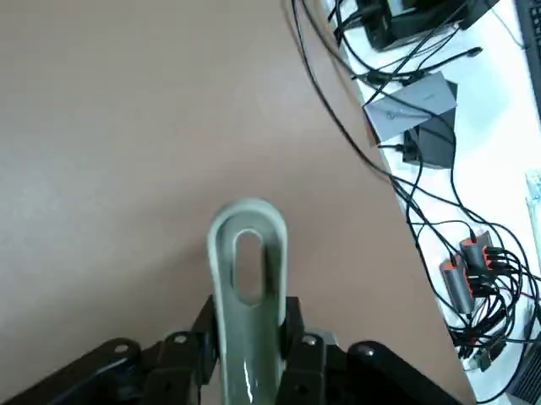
Query: nearer the camera? the spot at pixel [493, 317] or the spot at pixel [253, 157]
Result: It looks like the spot at pixel [253, 157] is nearer.
